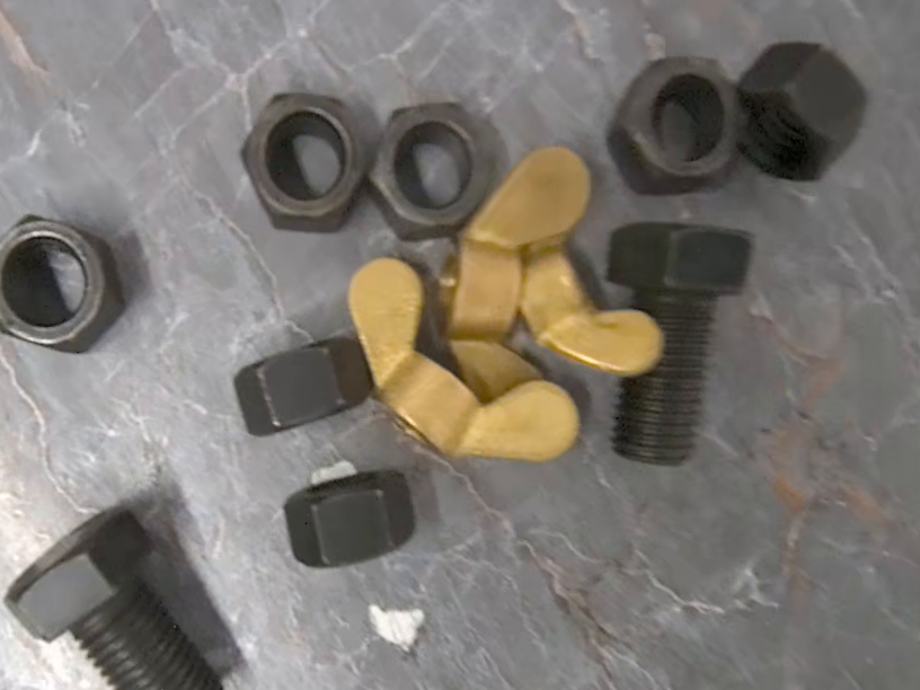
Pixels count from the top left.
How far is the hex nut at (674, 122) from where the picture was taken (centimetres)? It's 15.0 cm away.
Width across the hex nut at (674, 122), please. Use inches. It's about 0.9 in across.
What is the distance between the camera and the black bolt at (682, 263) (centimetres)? Roughly 12.9 cm.
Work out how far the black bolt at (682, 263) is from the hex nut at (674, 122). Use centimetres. Straight line: 3.8 cm.
